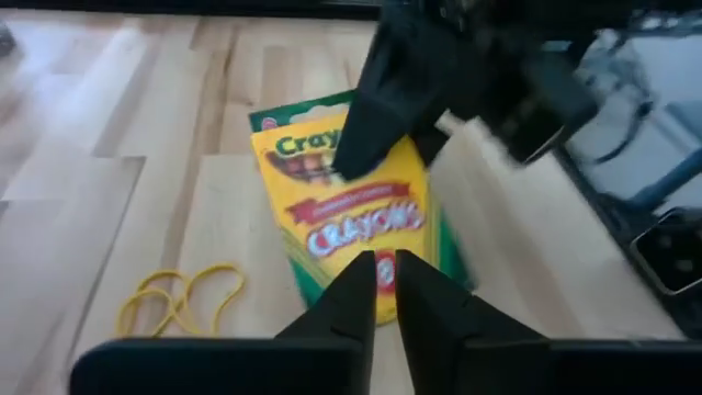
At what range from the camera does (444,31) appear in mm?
154

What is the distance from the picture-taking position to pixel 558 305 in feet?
0.756

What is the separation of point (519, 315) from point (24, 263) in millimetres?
312

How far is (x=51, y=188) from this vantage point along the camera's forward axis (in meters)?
0.260

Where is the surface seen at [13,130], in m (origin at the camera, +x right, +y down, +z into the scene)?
(-0.288, -0.060, 0.298)

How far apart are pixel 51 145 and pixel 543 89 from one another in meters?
0.361

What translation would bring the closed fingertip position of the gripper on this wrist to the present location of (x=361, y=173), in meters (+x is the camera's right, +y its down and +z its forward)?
(-0.007, -0.031, 0.052)

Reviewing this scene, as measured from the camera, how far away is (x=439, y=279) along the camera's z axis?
0.273 feet

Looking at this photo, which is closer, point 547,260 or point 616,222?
point 547,260

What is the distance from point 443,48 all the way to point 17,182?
31.2cm

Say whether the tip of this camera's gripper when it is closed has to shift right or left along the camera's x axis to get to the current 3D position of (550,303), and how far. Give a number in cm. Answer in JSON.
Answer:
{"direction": "right", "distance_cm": 11.8}

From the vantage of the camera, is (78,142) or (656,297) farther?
(78,142)

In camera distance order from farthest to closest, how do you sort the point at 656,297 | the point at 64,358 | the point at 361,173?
the point at 656,297, the point at 64,358, the point at 361,173

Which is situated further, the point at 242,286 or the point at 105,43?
the point at 105,43

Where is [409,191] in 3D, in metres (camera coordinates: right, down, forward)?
(0.026, -0.005, 0.168)

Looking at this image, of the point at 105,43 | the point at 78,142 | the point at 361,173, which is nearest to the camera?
the point at 361,173

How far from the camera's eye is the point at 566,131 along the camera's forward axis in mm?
173

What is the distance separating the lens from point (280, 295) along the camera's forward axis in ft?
0.720

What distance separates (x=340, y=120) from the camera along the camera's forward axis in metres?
0.172

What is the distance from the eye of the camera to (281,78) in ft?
1.264

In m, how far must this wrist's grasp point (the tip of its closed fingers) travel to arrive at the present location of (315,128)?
0.085

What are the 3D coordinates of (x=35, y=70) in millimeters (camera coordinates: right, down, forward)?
(-324, -133, 358)

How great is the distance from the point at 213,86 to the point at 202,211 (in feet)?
0.554

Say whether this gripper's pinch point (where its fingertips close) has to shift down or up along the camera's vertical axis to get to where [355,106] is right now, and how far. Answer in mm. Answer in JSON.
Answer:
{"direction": "up", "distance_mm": 61}

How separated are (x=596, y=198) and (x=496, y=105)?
18.0 centimetres

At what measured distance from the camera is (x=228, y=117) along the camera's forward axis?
1.091 feet

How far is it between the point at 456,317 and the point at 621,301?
9.40 inches
